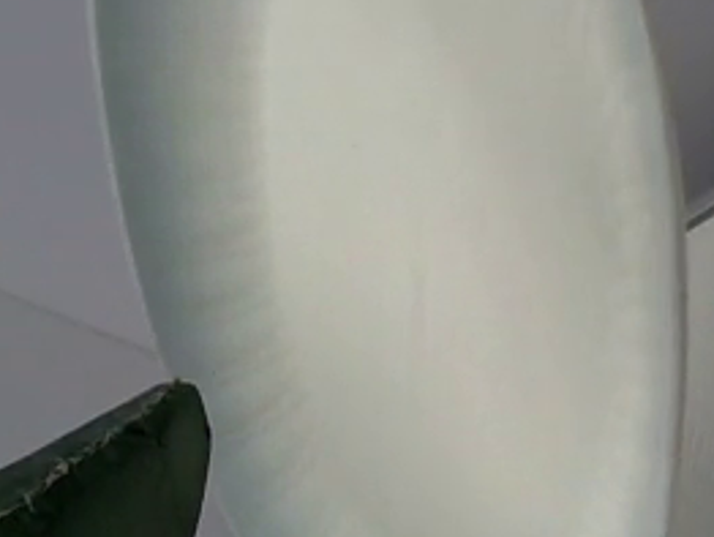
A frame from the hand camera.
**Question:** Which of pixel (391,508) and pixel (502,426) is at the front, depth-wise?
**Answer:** pixel (502,426)

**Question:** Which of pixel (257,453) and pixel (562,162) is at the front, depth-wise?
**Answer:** pixel (562,162)

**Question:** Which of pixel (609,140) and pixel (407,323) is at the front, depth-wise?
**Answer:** pixel (609,140)

